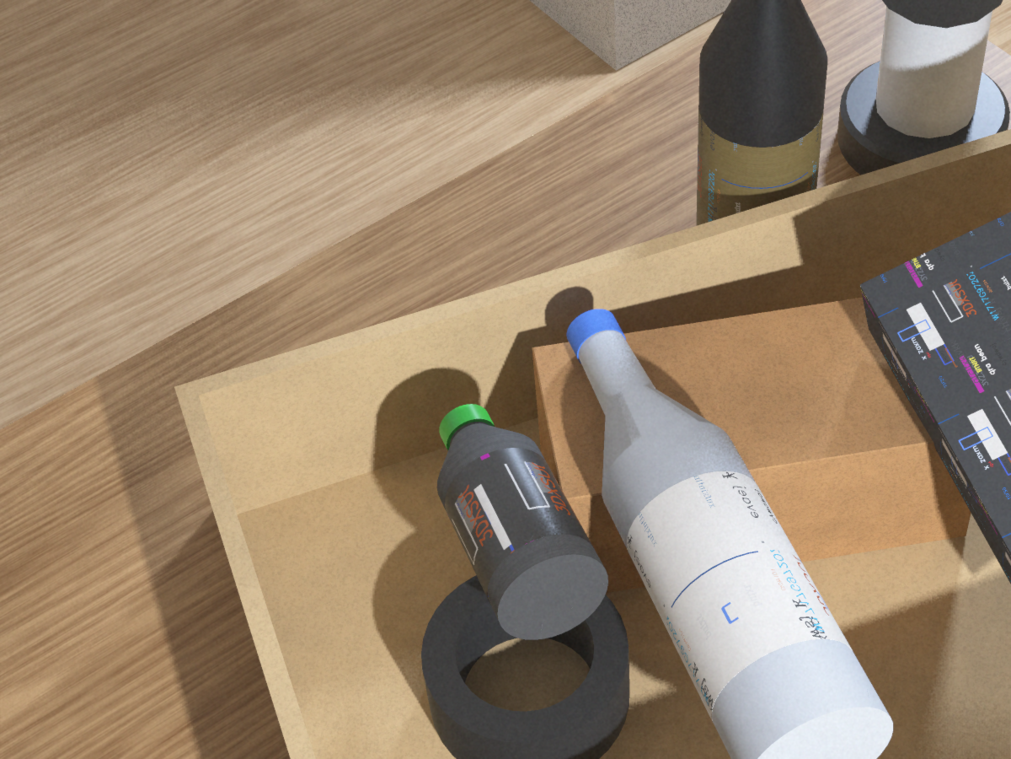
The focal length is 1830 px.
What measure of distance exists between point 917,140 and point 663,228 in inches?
7.25

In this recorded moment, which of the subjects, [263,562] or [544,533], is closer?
[544,533]

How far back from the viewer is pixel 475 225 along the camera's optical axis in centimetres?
128.1

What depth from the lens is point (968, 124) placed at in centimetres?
126.3

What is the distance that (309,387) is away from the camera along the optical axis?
1.068 meters

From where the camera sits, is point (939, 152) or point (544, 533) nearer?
point (544, 533)

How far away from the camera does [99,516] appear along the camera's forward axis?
114.1cm

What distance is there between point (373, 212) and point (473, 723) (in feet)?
4.975

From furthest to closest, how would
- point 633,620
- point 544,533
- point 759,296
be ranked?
point 759,296 > point 633,620 > point 544,533

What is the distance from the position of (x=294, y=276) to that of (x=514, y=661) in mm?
349

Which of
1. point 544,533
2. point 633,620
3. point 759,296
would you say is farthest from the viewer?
point 759,296

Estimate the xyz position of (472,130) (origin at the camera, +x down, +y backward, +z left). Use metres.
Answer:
(-0.342, -2.515, 0.046)

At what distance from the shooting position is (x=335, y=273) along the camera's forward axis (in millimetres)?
1261

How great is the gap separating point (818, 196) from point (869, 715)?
37.2 cm

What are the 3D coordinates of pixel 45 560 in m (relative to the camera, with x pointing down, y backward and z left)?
(0.111, -1.122, 0.282)

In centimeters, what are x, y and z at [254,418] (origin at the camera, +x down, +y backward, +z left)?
(2.3, -107.2, 14.7)

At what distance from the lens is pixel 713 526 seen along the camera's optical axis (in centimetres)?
91.0

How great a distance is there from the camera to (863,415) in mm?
1022

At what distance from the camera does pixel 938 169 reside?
1121 mm

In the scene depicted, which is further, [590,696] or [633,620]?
[633,620]

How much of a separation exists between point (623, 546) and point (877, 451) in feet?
0.499

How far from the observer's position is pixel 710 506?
0.918 metres

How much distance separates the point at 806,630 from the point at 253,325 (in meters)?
0.507
